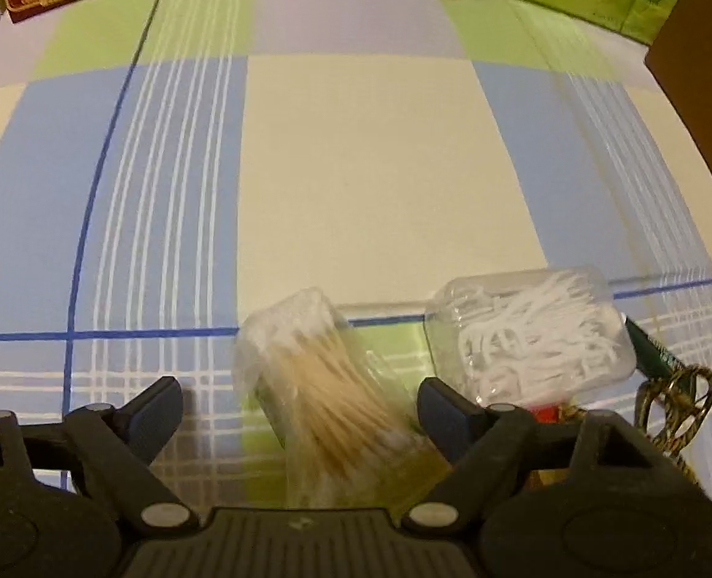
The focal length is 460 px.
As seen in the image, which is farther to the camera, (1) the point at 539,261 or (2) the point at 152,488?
(1) the point at 539,261

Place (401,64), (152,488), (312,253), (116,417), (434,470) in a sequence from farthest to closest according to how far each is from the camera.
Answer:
(401,64) → (312,253) → (434,470) → (116,417) → (152,488)

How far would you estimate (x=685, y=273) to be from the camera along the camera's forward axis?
0.228 m

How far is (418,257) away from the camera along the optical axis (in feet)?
0.662

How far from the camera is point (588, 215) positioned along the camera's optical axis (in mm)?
231

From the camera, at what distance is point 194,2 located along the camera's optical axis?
0.868ft

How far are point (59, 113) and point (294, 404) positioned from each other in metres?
0.210

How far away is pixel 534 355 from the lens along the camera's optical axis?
16.8 cm

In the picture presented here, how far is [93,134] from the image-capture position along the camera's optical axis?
203 millimetres

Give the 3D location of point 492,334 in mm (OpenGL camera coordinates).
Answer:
(52, -17, -167)

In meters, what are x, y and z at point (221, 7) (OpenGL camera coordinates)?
(-0.088, 0.195, -0.264)

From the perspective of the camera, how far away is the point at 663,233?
23.8cm

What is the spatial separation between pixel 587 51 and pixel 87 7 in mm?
400

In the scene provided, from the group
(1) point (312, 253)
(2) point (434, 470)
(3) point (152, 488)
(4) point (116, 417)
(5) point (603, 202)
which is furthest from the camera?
(5) point (603, 202)

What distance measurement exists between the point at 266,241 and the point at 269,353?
61 mm

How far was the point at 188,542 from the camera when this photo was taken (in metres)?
0.053

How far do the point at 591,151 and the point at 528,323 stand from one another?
0.153 m

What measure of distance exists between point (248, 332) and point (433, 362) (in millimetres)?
76

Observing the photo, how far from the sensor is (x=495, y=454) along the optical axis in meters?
0.082

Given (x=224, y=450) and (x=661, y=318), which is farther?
(x=661, y=318)

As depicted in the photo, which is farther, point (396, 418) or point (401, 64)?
point (401, 64)

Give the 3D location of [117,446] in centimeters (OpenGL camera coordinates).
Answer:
(-4.5, -3.1, -7.6)

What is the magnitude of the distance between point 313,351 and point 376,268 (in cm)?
5.7
